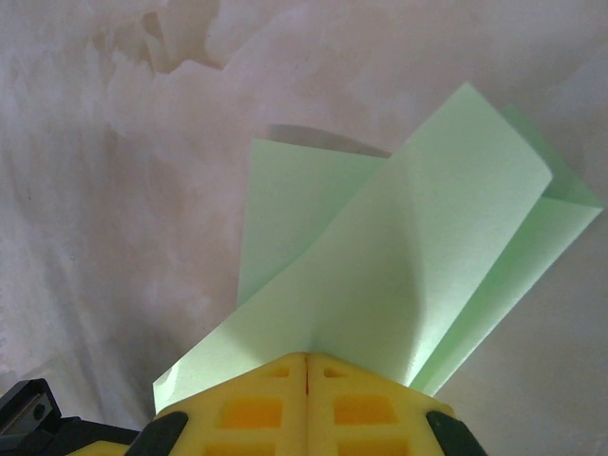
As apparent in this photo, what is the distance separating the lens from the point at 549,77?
64mm

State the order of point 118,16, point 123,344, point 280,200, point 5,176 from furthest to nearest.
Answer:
point 5,176
point 123,344
point 118,16
point 280,200

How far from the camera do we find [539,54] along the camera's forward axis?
2.54 inches

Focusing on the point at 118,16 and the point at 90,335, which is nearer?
the point at 118,16

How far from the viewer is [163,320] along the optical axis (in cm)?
14.4

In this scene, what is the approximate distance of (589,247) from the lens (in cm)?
6.3

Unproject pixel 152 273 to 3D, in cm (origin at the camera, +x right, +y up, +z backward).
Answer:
(-5.9, -1.6, -14.5)

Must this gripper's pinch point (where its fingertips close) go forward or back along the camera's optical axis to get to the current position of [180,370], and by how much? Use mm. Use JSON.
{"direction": "forward", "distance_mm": 31}

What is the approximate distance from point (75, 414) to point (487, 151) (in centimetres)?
24.6

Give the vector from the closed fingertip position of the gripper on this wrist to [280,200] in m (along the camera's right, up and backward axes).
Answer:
(-0.007, 0.044, -0.008)

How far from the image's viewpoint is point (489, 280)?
0.227ft

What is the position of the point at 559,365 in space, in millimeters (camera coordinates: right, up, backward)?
(47, -24, -68)

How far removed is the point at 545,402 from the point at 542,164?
0.045m

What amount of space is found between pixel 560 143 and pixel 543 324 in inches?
1.29

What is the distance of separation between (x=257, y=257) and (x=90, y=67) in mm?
117

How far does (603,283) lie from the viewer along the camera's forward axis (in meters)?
0.063

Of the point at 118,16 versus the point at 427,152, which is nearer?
the point at 427,152

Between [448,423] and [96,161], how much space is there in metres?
0.164

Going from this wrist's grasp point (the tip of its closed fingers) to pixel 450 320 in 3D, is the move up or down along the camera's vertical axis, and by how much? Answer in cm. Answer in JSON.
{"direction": "up", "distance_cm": 1.8}

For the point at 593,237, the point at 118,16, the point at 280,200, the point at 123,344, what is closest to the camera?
the point at 593,237

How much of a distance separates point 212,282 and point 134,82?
0.264 ft

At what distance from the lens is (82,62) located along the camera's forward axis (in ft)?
0.521

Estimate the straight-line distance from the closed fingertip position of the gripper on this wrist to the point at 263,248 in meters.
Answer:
0.036

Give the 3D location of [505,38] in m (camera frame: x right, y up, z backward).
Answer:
(0.037, 0.035, -0.067)

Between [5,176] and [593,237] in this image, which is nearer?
[593,237]

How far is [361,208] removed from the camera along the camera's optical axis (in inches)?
3.14

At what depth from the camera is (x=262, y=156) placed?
4.10 inches
